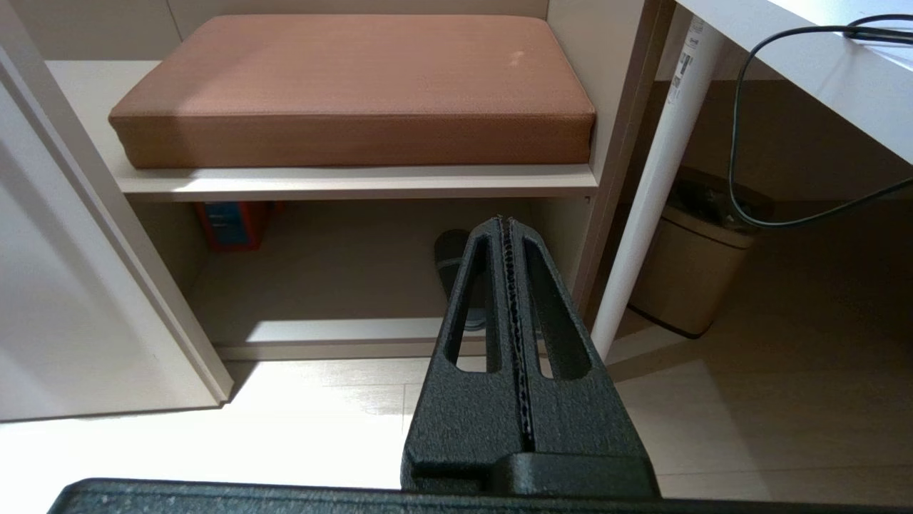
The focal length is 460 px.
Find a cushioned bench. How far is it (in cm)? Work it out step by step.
Position in the image: (356, 86)
Edges: (127, 92), (582, 88)
Size in the image = sqrt((582 - 127)^2 + (92 - 88)^2) = 455 px
Real size: about 66.8 cm
Depth = focal length * real size / size in the image = 460 * 66.8 / 455 = 67.5 cm
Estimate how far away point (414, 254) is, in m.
1.069
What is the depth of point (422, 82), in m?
0.699
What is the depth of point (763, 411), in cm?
87.0
